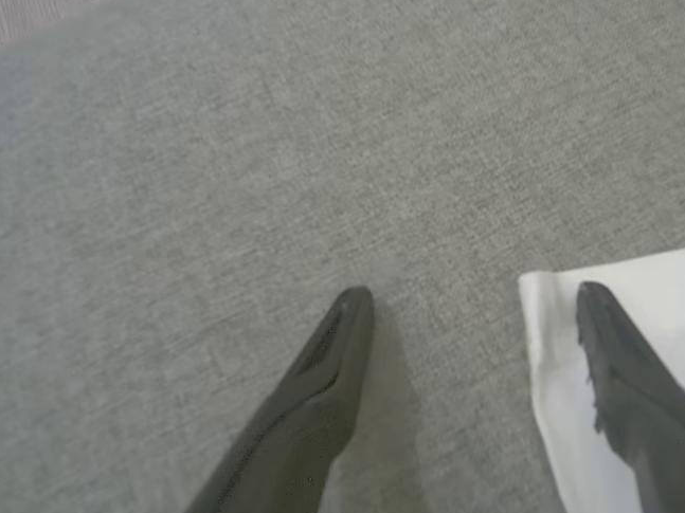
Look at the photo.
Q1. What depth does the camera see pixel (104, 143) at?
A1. 133 mm.

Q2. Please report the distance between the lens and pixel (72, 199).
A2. 129 mm.

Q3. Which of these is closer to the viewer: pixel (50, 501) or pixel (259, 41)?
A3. Pixel (50, 501).

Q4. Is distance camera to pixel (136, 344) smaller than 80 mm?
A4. No.

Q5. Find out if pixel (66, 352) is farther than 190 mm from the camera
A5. No.

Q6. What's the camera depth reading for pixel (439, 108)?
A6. 115 mm.

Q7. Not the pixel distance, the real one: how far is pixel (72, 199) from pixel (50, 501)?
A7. 62 mm.

